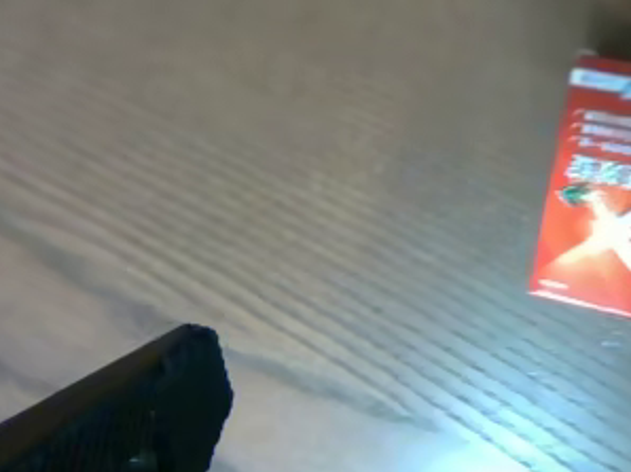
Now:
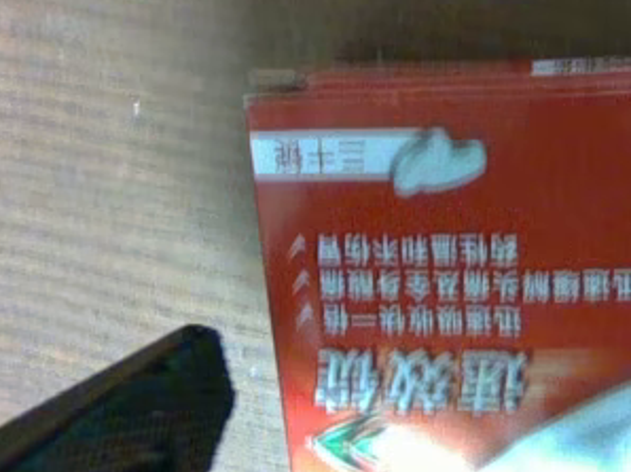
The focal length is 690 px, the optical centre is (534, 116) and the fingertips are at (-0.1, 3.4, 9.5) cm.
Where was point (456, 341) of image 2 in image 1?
[628, 159]
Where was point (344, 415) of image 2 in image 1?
[575, 182]
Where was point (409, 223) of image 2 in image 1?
[623, 110]
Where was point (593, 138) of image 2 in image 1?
out of view
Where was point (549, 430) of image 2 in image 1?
out of view
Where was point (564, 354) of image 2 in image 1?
out of view
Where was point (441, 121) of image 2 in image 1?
out of view
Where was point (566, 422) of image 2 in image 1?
out of view
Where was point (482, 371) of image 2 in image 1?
out of view
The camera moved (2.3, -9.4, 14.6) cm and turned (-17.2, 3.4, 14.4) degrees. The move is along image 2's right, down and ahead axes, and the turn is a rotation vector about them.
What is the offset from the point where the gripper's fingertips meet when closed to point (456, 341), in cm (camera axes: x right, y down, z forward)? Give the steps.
In image 1: (628, 159)
Lens distortion: small
Without the rotation = (628, 159) rotated by (17.2, -3.4, -14.4) degrees = (570, -69)
Disparity in y = -69 − 341 = -410 px
Pixels from centre = -69 − 116 = -185 px
Depth = (focal length × move down − pixels from centre × move ahead) ÷ disparity = (690 × (-9.4) − (-185) × 14.6) ÷ (-410) = (-6486 − (-2701)) ÷ (-410) = -3785 ÷ (-410) = 9.2 cm
Right of the camera = (x − centre x) × depth ÷ focal length = (456 − 534) × 9.2 ÷ 690 = -1.0 cm
Down from the camera = (y − centre y) × depth ÷ focal length = (341 − 116) × 9.2 ÷ 690 = 3.0 cm
Offset = (right, down, depth) − fingertips = (-1.0, 3.0, 9.2) − (-0.1, 3.4, 9.5) = (-0.9, -0.4, -0.3) cm
Between the fingers? yes
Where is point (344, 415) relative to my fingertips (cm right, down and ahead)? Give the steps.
In image 1: (575, 182)
Lens distortion: small
Without the rotation = (575, 182) rotated by (17.2, -3.4, -14.4) degrees = (523, -32)
Disparity in y = -32 − 415 = -447 px
Pixels from centre = -32 − 116 = -148 px
Depth = (focal length × move down − pixels from centre × move ahead) ÷ disparity = (690 × (-9.4) − (-148) × 14.6) ÷ (-447) = (-6486 − (-2160.8)) ÷ (-447) = -4325.2 ÷ (-447) = 9.7 cm
Right of the camera = (x − centre x) × depth ÷ focal length = (344 − 534) × 9.7 ÷ 690 = -2.7 cm
Down from the camera = (y − centre y) × depth ÷ focal length = (415 − 116) × 9.7 ÷ 690 = 4.2 cm
Offset = (right, down, depth) − fingertips = (-2.7, 4.2, 9.7) − (-0.1, 3.4, 9.5) = (-2.6, 0.8, 0.2) cm
Between the fingers? maybe
